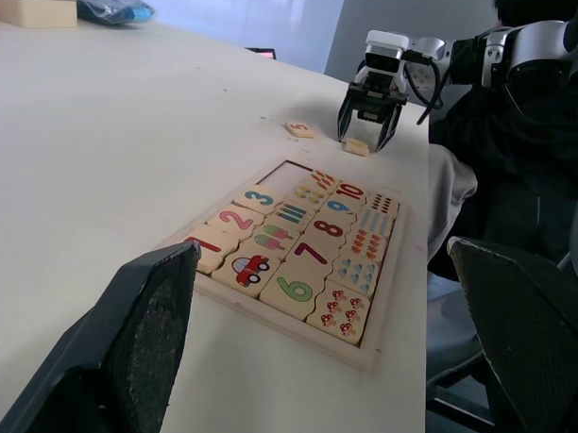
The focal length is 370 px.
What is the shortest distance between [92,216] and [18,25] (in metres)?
0.52

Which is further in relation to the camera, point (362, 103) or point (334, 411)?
point (362, 103)

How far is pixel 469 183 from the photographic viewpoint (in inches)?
35.66

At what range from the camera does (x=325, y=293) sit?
0.20 metres

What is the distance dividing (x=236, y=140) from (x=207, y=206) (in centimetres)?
13.6

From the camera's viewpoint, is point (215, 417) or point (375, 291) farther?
point (375, 291)

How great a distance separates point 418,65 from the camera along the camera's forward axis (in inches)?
17.74

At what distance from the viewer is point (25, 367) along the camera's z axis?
0.13 m

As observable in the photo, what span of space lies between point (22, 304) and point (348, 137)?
39.0 centimetres

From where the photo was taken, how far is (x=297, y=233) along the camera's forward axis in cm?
24.7

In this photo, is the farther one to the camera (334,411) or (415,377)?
(415,377)

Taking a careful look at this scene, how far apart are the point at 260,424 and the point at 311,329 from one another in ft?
0.18

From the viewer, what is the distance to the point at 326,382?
0.16 m

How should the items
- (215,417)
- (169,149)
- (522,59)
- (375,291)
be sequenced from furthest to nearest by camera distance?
(522,59) → (169,149) → (375,291) → (215,417)

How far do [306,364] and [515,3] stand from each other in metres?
0.90

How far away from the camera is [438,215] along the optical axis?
0.91 meters

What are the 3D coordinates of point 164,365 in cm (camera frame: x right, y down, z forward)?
(-2.6, 3.1, 7.6)

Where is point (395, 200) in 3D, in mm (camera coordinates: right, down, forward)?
(96, -14, 333)

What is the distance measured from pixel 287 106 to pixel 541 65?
307 mm

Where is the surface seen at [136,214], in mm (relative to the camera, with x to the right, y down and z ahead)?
(-93, -1, 225)

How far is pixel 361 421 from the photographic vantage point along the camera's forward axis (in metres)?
0.15

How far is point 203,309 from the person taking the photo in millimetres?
176

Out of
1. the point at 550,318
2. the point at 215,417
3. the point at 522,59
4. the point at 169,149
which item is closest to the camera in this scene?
the point at 550,318
